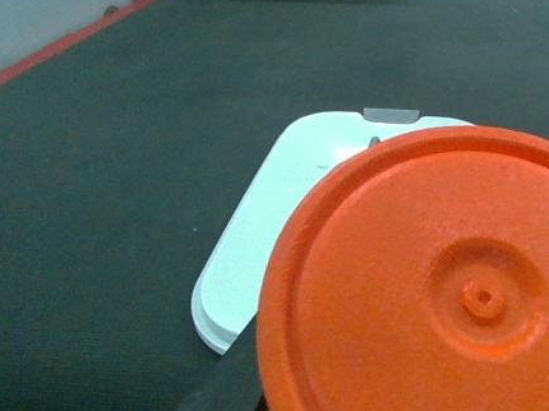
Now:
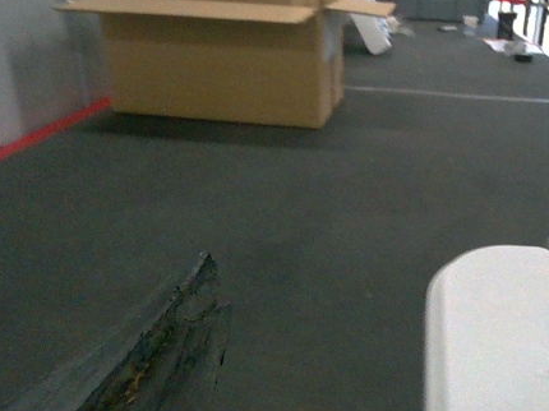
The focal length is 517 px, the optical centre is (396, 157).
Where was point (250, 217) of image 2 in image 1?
[356, 46]
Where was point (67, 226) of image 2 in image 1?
[208, 53]
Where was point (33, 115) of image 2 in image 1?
out of view
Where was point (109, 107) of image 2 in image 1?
out of view
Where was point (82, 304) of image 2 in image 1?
[249, 94]
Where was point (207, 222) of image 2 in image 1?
[321, 50]
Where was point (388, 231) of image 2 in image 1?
[474, 53]
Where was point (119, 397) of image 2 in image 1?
on the gripper
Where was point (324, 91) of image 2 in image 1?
out of view
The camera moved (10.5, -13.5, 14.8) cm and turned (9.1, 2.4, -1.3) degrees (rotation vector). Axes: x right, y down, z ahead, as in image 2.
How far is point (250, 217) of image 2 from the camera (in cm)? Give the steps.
Match in image 1: (356, 46)
Lens distortion: small
With the camera's turn undone = (356, 46) rotated by (-9.1, -2.4, 1.3) degrees = (337, 128)
Parallax in y = 128 - 217 = -89 px
Pixels from centre = 128 - 157 = -29 px
Depth = (focal length · move down - pixels from centre · move ahead) / parallax = (517 · (-13.5) - (-29) · 14.8) / (-89) = (-6979.5 - (-429.2)) / (-89) = -6550.3 / (-89) = 73.6 cm
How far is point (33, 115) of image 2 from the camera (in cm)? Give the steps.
Match in image 1: out of view, so can't triangulate
Estimated depth ≈ 100.7 cm
